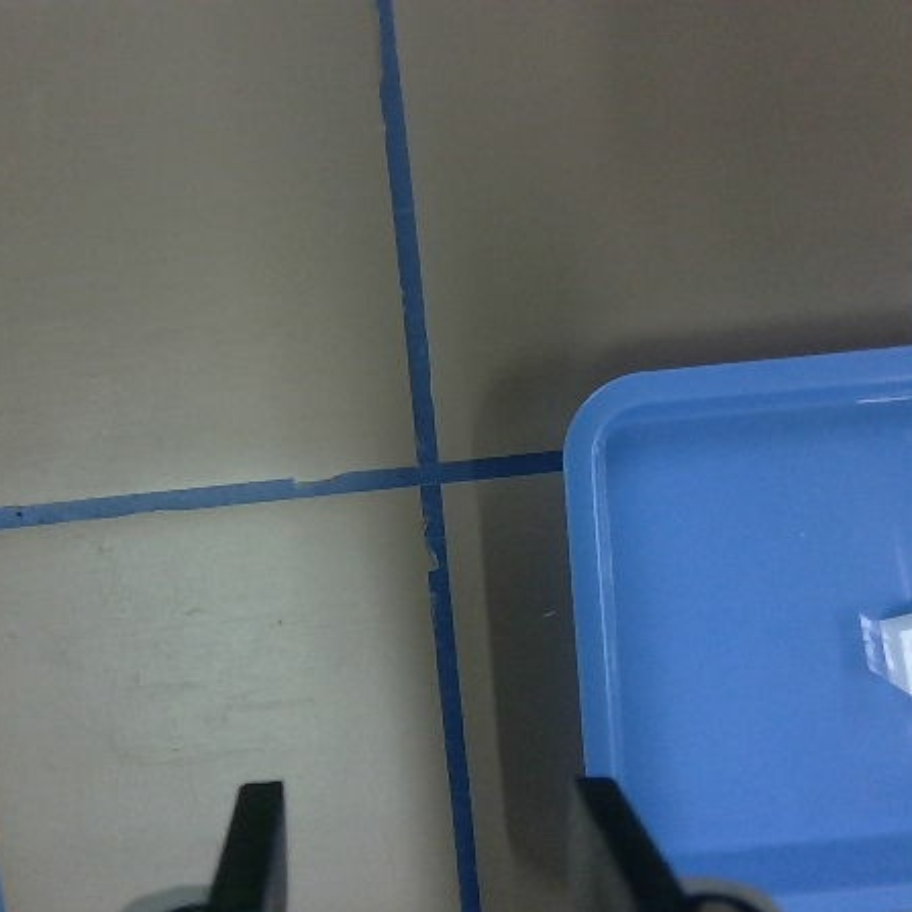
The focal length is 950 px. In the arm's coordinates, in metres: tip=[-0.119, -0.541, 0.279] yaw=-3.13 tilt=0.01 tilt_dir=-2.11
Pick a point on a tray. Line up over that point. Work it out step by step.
Tray: pixel (762, 504)
Where the gripper would land: (378, 552)
Gap right in the image ≈ 0.181 m
Gap up in the image ≈ 0.021 m
Image right, in the arm's axes = (cos(yaw), sin(yaw)) = (cos(-3.13), sin(-3.13)) = (-1.000, -0.012)
Image up, in the arm's axes = (-sin(yaw), cos(yaw)) = (0.012, -1.000)
Move = gap right × image right + gap up × image up = 0.181 × (-1.000, -0.012) + 0.021 × (0.012, -1.000) = (-0.181, -0.023) m
New position = tip + move = (-0.119, -0.541) + (-0.181, -0.023) = (-0.300, -0.564) m
Length of the move = √((-0.181)² + (-0.023)²) = 0.182 m
Lined up to begin with (within 0.02 m)? 0.182 ≥ 0.02, so no
